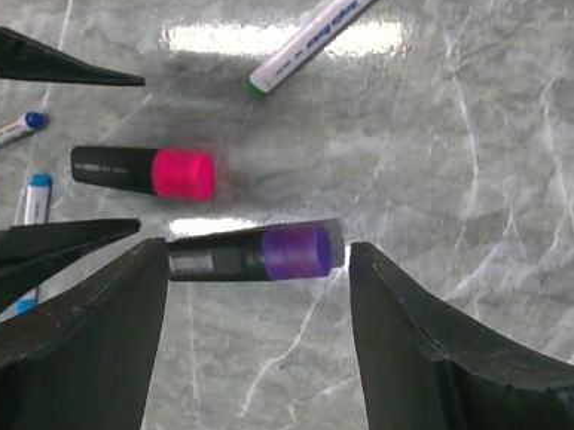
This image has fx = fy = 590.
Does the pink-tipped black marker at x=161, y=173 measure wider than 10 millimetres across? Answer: Yes
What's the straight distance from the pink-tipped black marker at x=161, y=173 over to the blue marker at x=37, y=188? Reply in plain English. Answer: I get 118 millimetres.
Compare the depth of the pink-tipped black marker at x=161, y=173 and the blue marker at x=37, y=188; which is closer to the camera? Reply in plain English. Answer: The pink-tipped black marker sits closer.
